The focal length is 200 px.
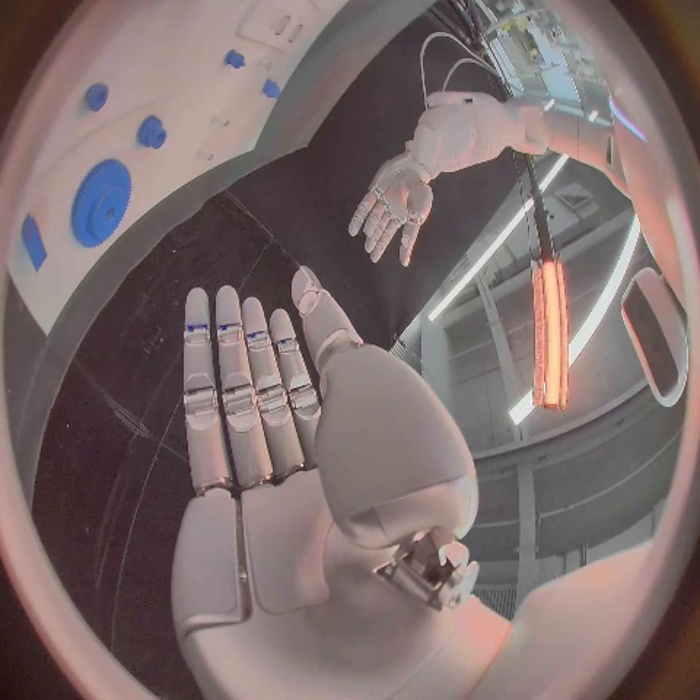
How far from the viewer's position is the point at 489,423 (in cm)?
212.7

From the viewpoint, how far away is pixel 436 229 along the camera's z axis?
1.035 m

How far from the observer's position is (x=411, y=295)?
4.143 feet

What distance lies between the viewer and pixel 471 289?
2.642 meters

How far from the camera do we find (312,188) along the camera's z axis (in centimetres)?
78.0

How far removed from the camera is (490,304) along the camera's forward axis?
2.173 metres

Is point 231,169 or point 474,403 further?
point 474,403

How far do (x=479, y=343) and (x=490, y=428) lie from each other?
3.268ft

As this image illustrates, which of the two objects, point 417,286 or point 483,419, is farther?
point 483,419

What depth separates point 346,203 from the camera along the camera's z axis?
2.802 ft

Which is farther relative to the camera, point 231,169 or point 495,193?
point 495,193

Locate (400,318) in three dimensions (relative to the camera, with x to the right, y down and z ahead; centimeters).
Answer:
(39.8, -17.2, 134.5)

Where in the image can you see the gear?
(101, 200)

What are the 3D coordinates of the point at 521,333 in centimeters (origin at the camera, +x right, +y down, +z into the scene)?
(245.1, -17.6, 205.8)

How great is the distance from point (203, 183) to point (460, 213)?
132.1 cm

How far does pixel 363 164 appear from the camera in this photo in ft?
2.494

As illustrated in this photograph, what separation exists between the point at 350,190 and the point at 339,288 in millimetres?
432

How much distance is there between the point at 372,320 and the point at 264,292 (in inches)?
28.34
